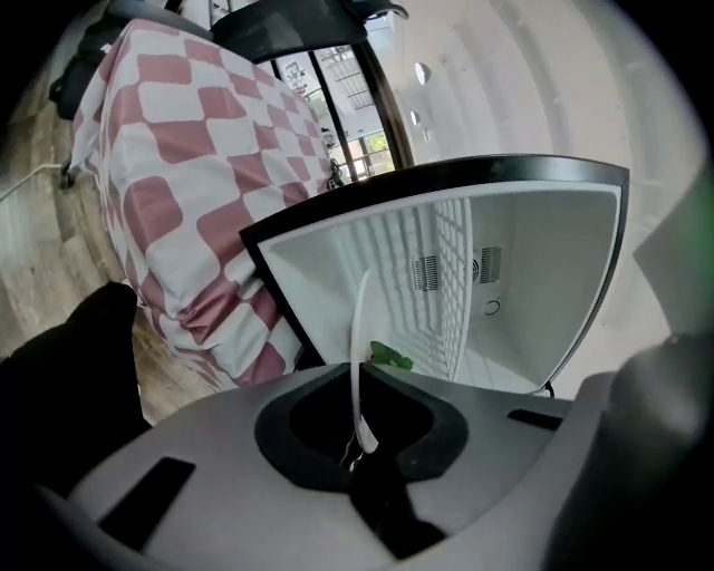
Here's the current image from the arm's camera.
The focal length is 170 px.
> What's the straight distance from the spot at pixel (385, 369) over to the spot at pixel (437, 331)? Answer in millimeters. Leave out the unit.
399
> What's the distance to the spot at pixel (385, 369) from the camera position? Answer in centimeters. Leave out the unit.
9.2
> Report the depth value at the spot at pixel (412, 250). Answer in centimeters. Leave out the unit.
34.5
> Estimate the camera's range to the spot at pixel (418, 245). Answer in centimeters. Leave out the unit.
33.7
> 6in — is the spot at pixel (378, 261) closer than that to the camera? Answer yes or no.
No.
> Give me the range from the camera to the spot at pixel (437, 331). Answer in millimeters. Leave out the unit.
425
